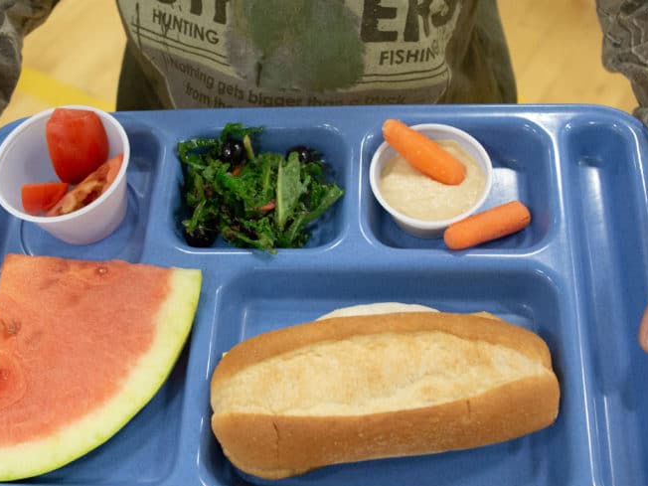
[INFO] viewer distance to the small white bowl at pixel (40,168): 49.4 cm
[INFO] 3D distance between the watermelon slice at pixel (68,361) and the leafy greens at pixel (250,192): 12.4 cm
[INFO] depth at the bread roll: 40.9 cm
